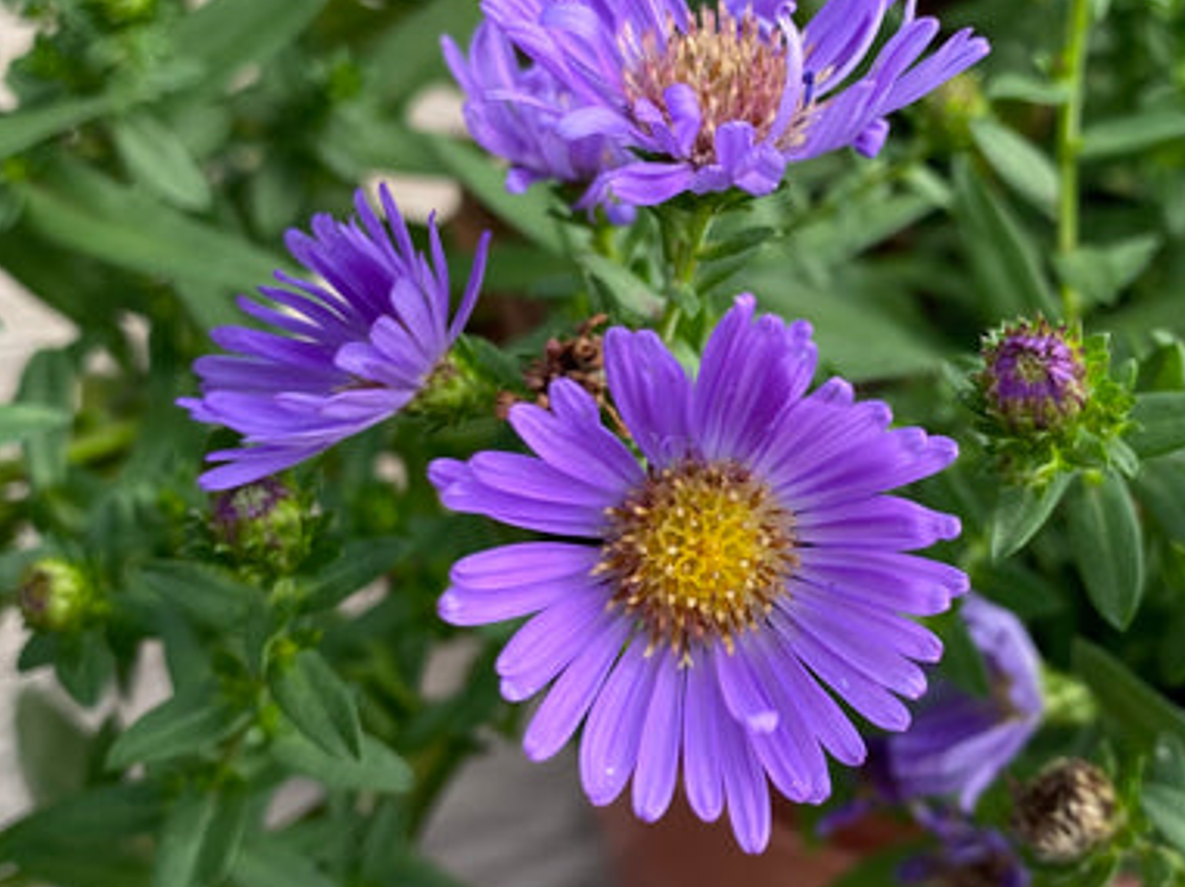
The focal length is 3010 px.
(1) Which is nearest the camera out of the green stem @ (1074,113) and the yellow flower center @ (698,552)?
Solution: the yellow flower center
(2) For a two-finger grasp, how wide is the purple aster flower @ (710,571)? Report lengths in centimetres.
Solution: 4 cm
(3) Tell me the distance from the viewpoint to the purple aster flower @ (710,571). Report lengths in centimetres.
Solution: 20 cm
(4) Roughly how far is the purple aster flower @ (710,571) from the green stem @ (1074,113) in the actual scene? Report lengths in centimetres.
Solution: 6 cm
